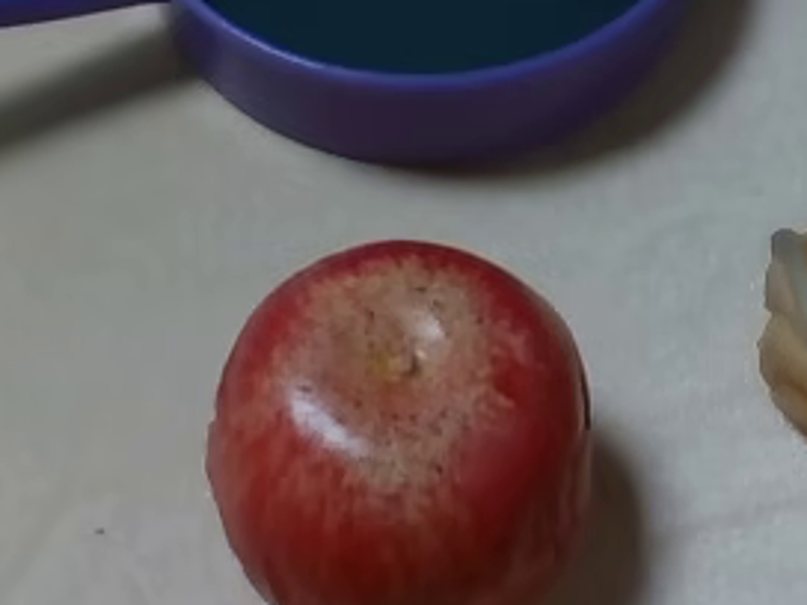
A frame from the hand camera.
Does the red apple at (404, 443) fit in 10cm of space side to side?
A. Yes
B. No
A

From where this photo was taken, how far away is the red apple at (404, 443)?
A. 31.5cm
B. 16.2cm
A

